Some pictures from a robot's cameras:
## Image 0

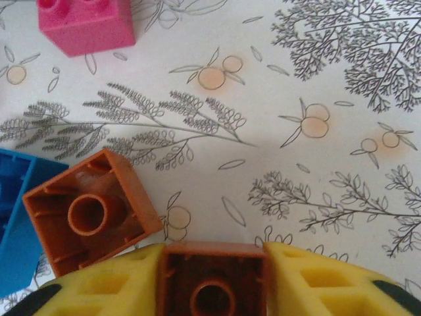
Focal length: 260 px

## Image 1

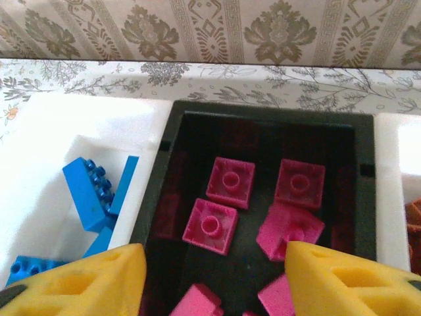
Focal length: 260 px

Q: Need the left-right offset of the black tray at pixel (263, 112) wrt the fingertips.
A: right 30 mm
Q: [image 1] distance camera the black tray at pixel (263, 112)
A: roughly 155 mm
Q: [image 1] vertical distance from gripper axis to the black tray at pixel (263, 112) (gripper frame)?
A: up 31 mm
